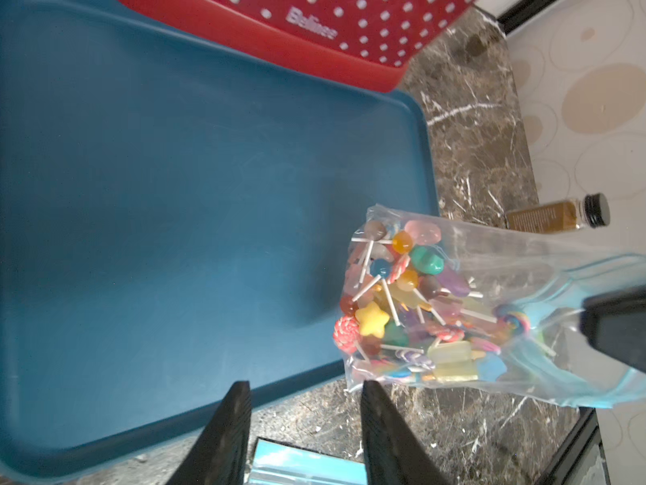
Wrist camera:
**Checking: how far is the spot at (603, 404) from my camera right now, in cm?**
13.3 cm or so.

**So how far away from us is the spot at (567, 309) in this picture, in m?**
Approximately 0.133 m.

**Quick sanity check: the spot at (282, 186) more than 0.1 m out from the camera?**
yes

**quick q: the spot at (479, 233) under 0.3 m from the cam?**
yes

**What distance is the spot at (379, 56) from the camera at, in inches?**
It's 10.1 in away.

